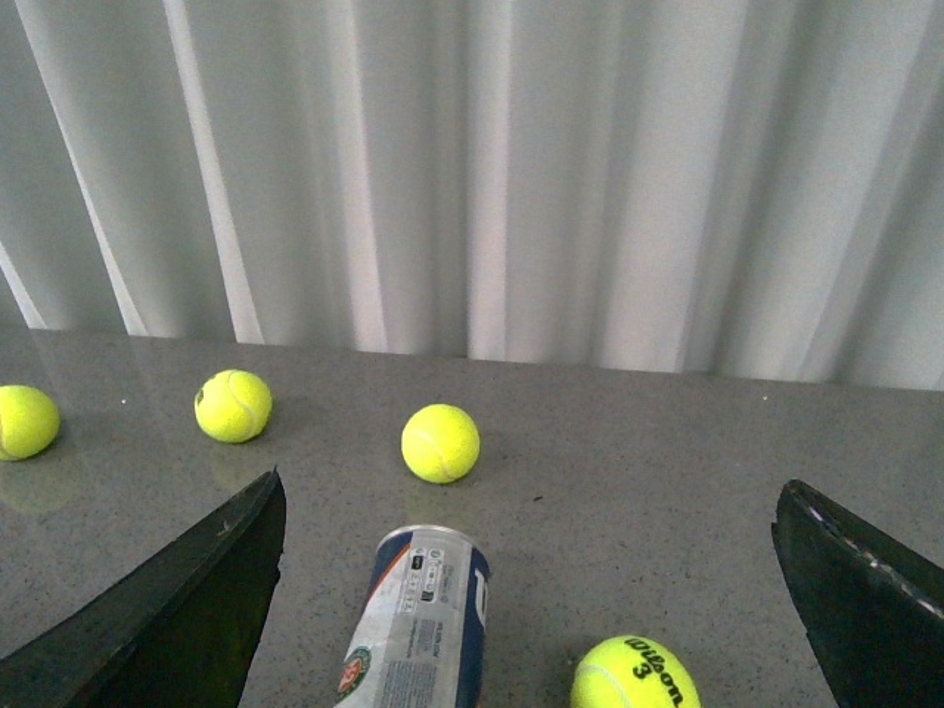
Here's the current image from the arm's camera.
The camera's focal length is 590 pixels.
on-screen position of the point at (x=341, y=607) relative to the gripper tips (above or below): below
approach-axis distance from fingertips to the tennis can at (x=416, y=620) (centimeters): 13
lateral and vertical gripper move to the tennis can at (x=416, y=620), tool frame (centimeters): left by 4, down by 21
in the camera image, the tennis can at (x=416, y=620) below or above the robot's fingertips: below
